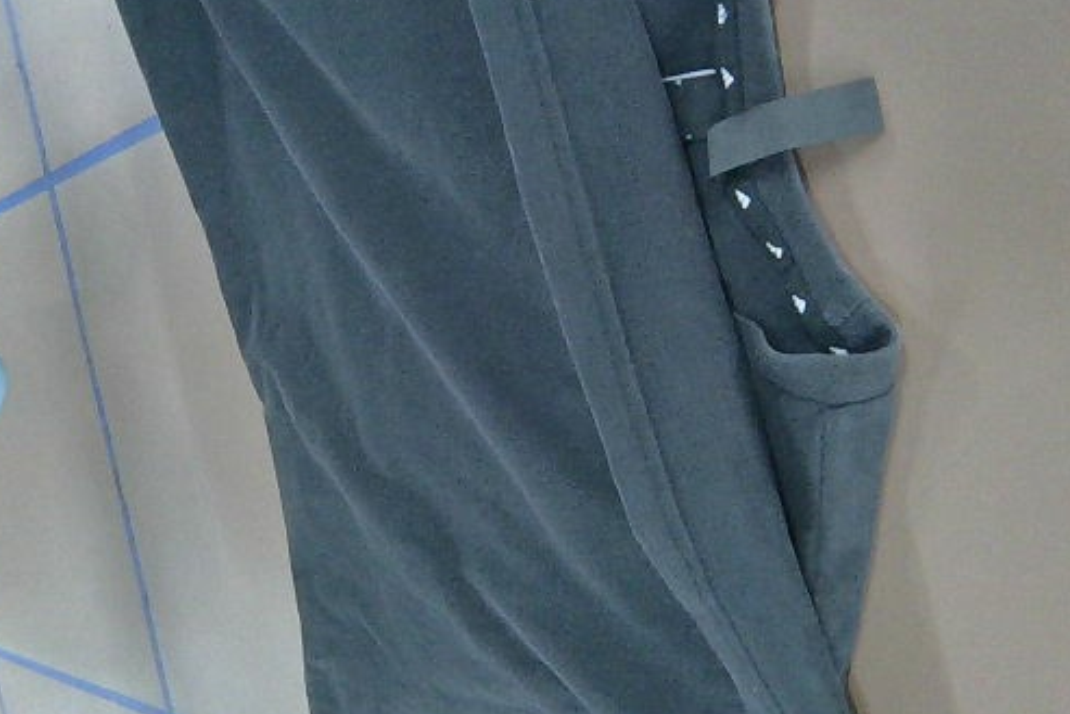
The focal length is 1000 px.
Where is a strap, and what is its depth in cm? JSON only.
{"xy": [843, 111], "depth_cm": 29.1}
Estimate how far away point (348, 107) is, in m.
0.433
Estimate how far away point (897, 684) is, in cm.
32.1
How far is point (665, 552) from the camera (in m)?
0.346
